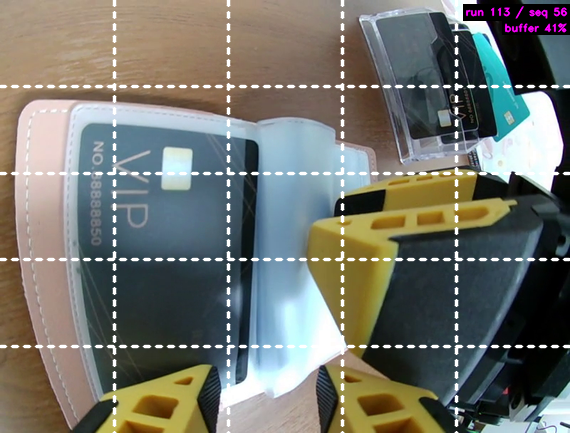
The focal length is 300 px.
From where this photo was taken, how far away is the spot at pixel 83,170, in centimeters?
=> 6.2 centimeters.
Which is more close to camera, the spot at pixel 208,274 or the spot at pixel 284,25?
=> The spot at pixel 208,274.
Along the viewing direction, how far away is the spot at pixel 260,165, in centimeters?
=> 9.6 centimeters.
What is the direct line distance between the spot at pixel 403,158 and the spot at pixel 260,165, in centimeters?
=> 12.2 centimeters.
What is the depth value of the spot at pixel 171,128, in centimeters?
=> 7.7 centimeters.
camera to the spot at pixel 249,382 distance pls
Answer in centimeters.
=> 10.0 centimeters.
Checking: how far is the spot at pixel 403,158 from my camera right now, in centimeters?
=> 17.7 centimeters.
